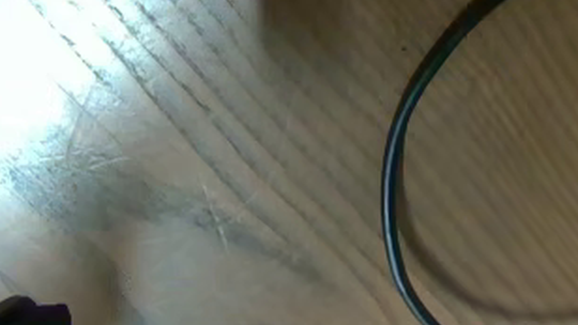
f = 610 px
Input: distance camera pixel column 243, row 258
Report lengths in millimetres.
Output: 204mm.
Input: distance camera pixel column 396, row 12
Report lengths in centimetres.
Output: 16.1cm.
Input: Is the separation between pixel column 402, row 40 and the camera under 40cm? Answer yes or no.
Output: Yes.
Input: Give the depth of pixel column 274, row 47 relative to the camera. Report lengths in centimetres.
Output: 16.7cm.
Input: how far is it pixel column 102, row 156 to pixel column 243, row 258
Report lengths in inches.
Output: 2.2in.
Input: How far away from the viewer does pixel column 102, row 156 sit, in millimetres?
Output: 186mm.
